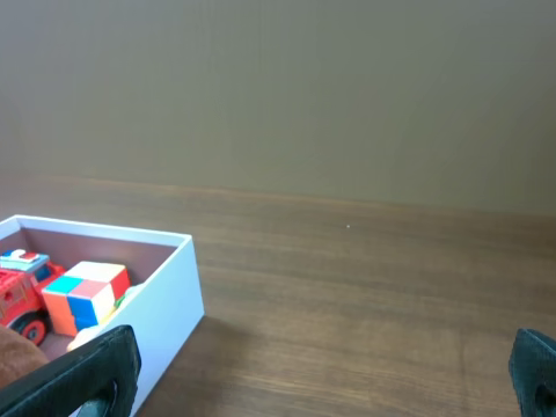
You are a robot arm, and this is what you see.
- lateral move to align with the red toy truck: Left 26.7 cm.
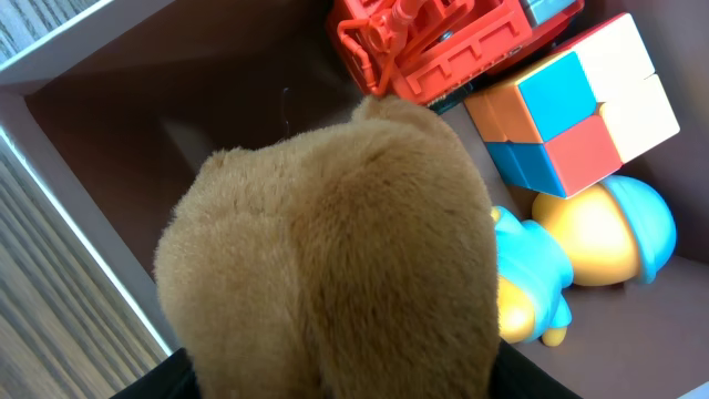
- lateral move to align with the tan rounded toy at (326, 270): Left 0.4 cm.
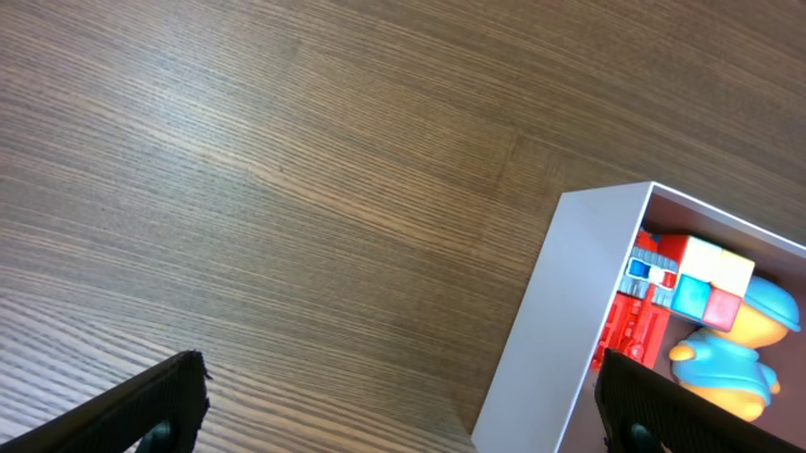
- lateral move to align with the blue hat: Right 24.2 cm.
